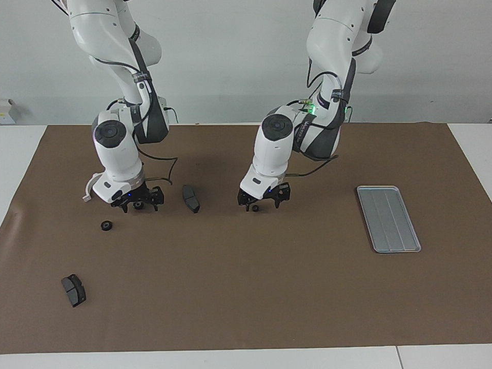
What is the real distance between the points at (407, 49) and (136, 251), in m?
1.727
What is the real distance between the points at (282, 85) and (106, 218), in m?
1.306
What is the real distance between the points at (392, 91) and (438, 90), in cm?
28.8
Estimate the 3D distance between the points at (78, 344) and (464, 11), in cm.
211.1
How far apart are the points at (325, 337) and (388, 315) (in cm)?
18.3
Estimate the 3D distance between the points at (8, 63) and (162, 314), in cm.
166.1
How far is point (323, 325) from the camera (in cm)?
81.4
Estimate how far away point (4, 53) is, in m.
1.618
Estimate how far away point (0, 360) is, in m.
0.758
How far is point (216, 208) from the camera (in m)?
1.016
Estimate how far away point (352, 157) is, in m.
1.145
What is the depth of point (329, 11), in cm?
73.9
